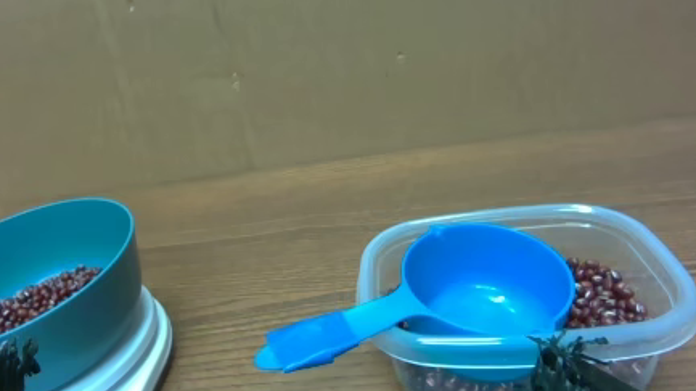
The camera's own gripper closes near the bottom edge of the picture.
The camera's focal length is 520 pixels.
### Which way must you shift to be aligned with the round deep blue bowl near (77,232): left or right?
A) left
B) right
A

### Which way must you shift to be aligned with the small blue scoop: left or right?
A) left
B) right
B

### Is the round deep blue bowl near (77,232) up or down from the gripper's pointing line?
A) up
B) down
B

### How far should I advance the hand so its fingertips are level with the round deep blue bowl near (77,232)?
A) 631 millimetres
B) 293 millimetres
B

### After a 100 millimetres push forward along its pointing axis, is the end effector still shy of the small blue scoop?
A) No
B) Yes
B

